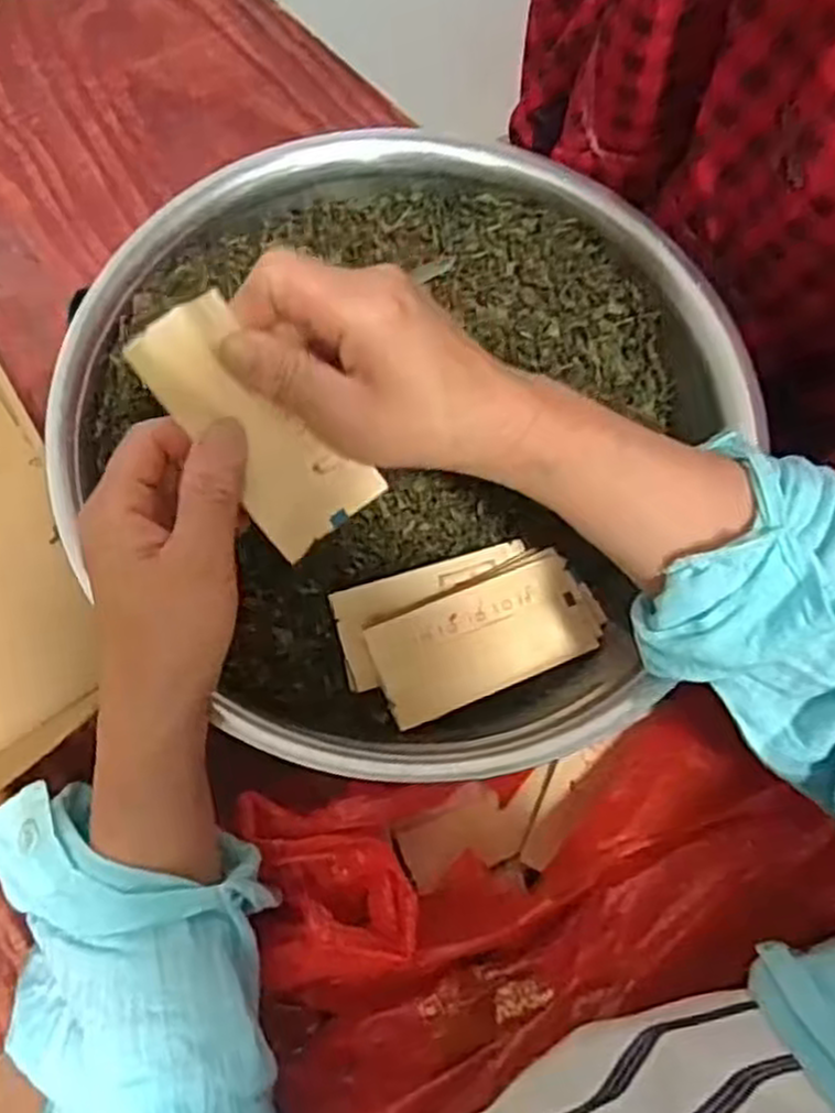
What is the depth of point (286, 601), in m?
0.402
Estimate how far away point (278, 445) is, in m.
0.336
